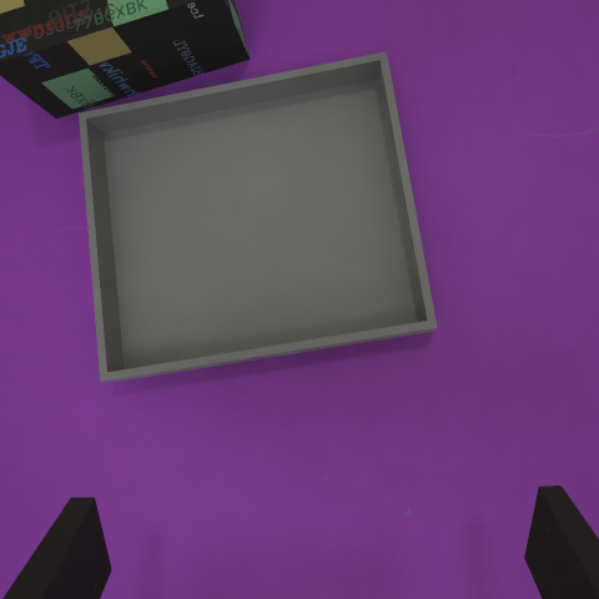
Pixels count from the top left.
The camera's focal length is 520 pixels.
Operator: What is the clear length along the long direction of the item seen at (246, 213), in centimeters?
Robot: 8.6 centimeters.
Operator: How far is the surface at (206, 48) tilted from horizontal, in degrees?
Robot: 90°.
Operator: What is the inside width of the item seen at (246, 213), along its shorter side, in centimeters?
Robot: 7.3 centimeters.
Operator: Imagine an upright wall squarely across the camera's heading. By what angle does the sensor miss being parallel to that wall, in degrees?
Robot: 78°.
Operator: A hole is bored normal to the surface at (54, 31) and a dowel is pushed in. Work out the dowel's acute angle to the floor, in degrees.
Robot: 90°.
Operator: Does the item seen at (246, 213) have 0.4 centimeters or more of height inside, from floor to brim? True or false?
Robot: True.
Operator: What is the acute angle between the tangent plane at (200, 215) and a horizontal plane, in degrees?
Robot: 0°.
